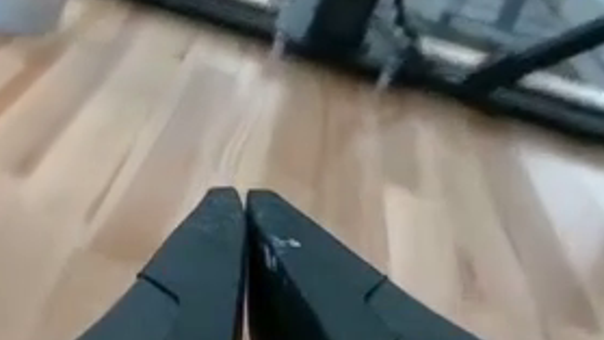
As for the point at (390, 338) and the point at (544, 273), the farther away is the point at (544, 273).
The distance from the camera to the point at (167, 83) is 562 mm.
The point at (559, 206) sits 593 mm from the camera.
